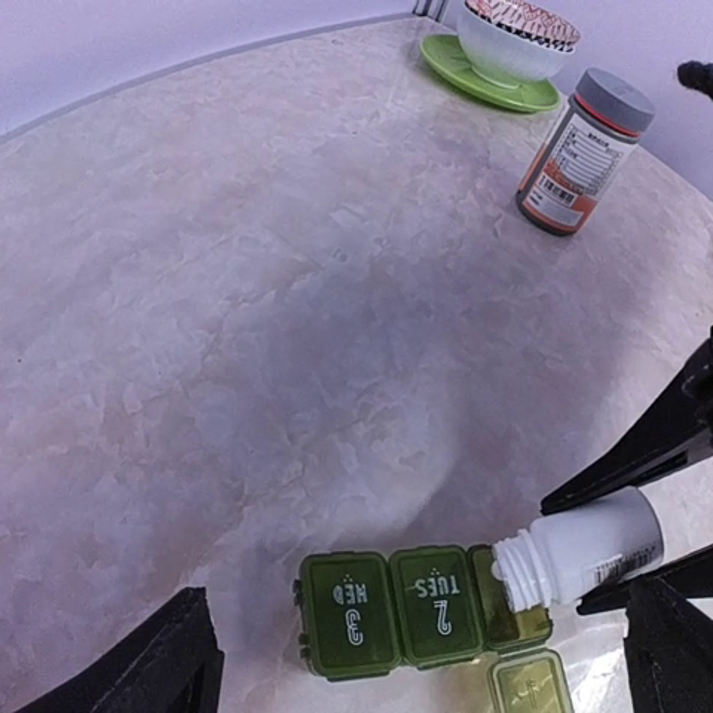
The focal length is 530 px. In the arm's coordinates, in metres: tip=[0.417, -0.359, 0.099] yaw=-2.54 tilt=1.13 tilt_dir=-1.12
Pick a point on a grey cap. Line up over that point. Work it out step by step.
Grey cap: at (606, 92)
Spot straight below the gripper: (356, 648)
Gap right in the picture ≈ 0.113 m
Gap up in the picture ≈ 0.265 m
Picture right, in the arm's axes = (cos(yaw), sin(yaw)) = (cos(-2.54), sin(-2.54)) = (-0.824, -0.566)
Picture up, in the arm's axes = (-sin(yaw), cos(yaw)) = (0.566, -0.824)
Move = gap right × picture right + gap up × picture up = 0.113 × (-0.824, -0.566) + 0.265 × (0.566, -0.824) = (0.057, -0.282) m
Goal = tip + move = (0.417, -0.359) + (0.057, -0.282) = (0.474, -0.641) m
Length of the move = √(0.057² + (-0.282)²) = 0.288 m
Lined up to begin with (within 0.02 m)? 0.288 ≥ 0.02, so no
